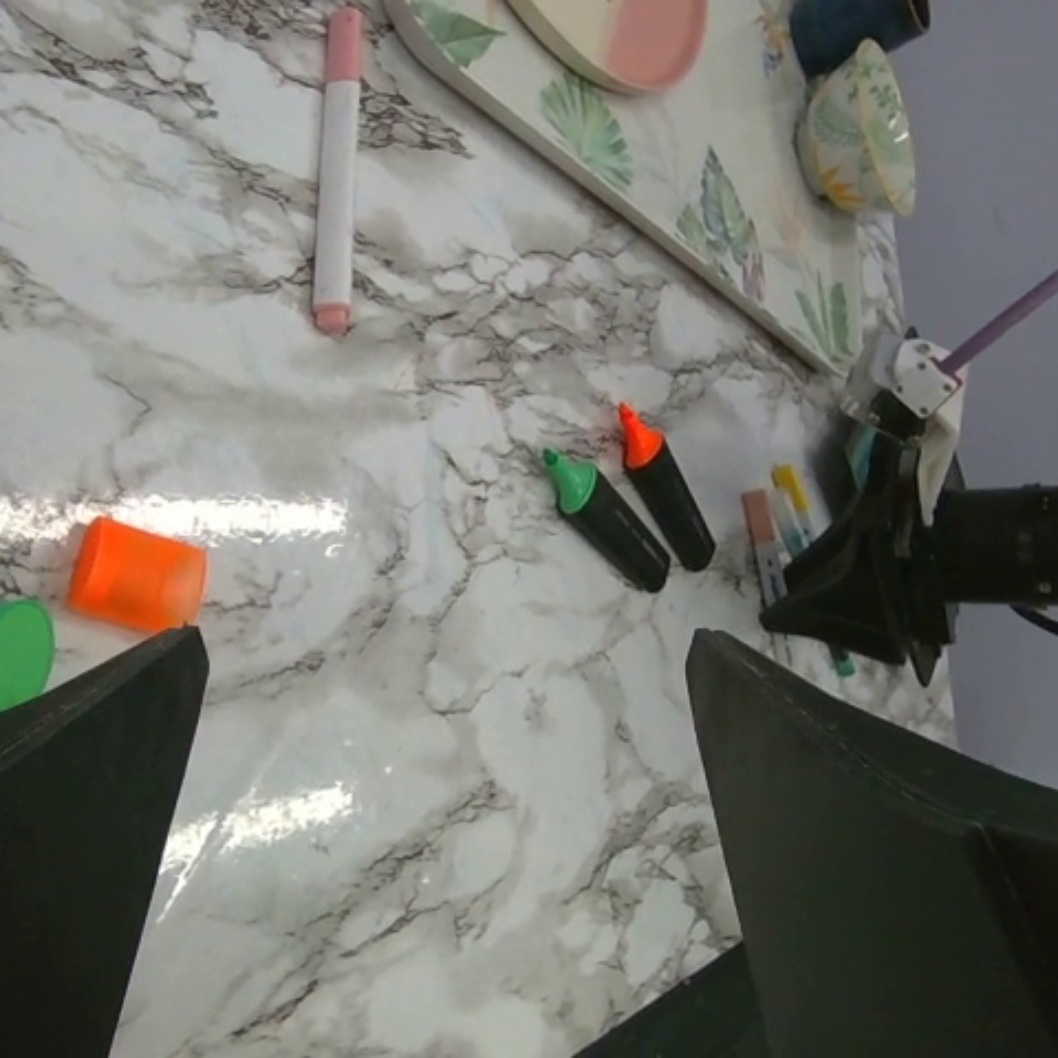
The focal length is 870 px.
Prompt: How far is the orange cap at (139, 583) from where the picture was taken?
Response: Approximately 22.9 cm

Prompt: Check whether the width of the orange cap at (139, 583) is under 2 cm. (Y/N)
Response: N

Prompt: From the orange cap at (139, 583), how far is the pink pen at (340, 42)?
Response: Approximately 21.1 cm

